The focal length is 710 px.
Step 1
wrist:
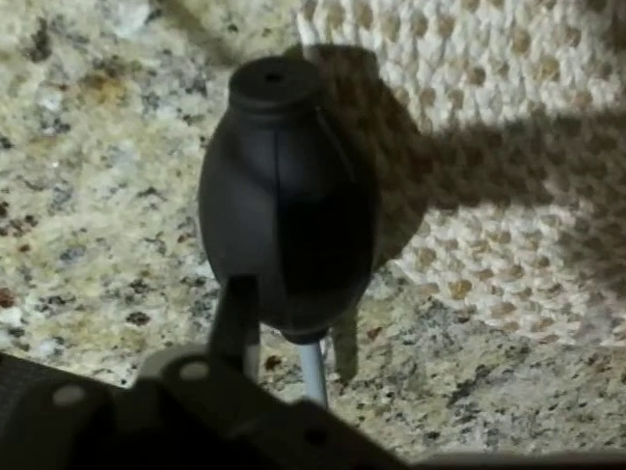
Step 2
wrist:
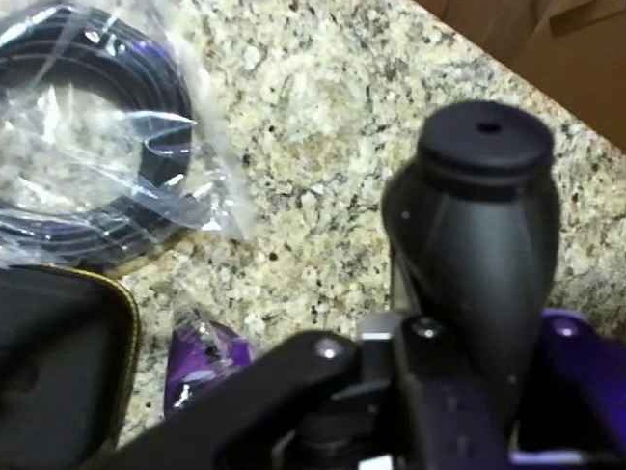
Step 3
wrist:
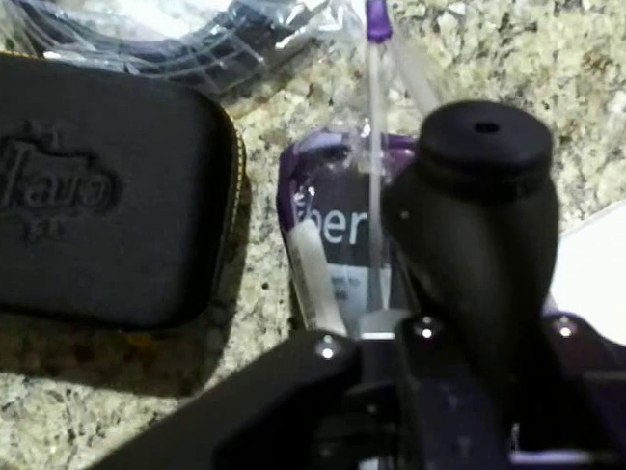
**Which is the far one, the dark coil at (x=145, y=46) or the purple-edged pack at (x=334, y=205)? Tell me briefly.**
The dark coil is farther.

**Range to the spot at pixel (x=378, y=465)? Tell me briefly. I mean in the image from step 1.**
I'd estimate 3.4 inches.

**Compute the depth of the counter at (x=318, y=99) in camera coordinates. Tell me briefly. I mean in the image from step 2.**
I'd estimate 16.2 inches.

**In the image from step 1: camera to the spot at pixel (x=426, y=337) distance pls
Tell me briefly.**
Approximately 11.6 inches.

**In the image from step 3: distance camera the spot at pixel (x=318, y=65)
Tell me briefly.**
The spot at pixel (x=318, y=65) sits about 12.8 inches away.

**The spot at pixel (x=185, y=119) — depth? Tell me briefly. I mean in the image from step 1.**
8.3 inches.

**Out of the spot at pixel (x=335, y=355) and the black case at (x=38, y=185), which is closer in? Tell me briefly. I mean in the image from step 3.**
The nearer one is the spot at pixel (x=335, y=355).

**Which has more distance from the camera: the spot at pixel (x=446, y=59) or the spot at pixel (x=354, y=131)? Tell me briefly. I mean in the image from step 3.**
The spot at pixel (x=446, y=59), I'd say.

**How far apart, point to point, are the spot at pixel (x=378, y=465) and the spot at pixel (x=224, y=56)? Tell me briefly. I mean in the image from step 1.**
About 5.7 inches apart.

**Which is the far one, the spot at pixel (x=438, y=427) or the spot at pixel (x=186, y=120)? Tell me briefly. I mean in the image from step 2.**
My answer is the spot at pixel (x=186, y=120).

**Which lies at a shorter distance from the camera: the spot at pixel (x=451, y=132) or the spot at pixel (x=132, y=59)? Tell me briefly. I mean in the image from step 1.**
Pretty sure it's the spot at pixel (x=132, y=59).

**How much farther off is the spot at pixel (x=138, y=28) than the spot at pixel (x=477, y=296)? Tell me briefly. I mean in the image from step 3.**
Roughly 7.0 inches.

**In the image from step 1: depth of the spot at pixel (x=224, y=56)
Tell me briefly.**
Its depth is about 8.0 inches.

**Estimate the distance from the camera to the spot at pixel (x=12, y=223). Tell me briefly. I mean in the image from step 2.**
About 13.7 inches.

